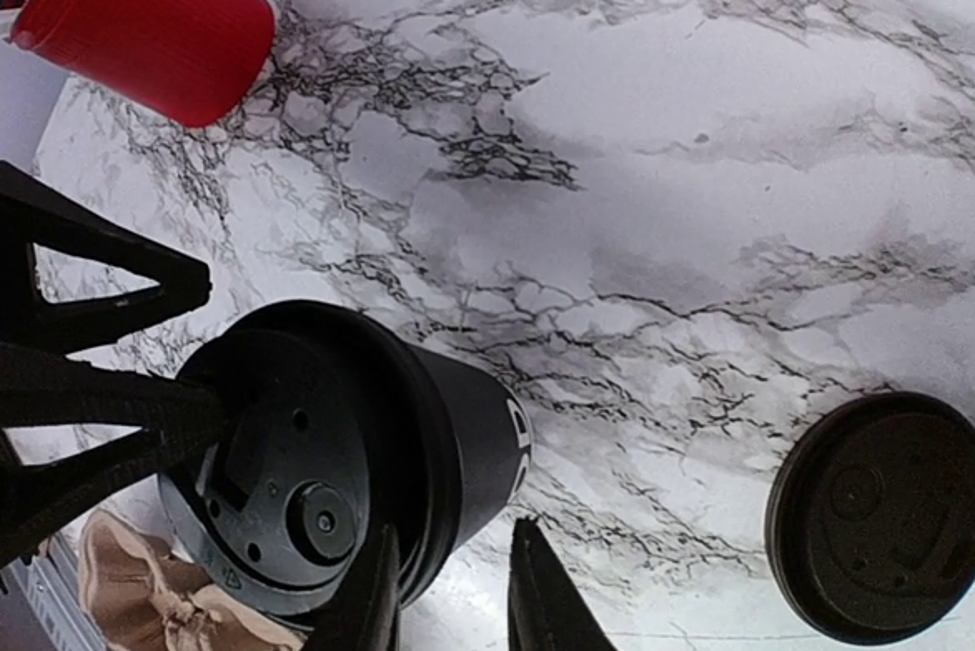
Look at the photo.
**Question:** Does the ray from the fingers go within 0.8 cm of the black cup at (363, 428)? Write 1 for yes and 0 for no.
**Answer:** 0

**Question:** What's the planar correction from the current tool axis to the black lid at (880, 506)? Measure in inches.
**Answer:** Right 5.4 in / down 1.6 in

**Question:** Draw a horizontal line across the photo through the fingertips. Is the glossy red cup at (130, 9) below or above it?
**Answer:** Above

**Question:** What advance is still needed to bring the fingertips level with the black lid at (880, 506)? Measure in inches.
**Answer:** About 1.0 in

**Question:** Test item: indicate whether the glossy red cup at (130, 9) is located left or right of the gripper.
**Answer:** Left

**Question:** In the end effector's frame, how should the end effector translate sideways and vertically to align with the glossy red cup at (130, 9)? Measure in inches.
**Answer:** Left 6.7 in / up 3.8 in

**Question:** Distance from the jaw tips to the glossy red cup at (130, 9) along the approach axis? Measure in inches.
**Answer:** About 9.0 in

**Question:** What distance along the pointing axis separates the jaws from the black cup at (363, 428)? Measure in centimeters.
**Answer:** About 2.8 cm

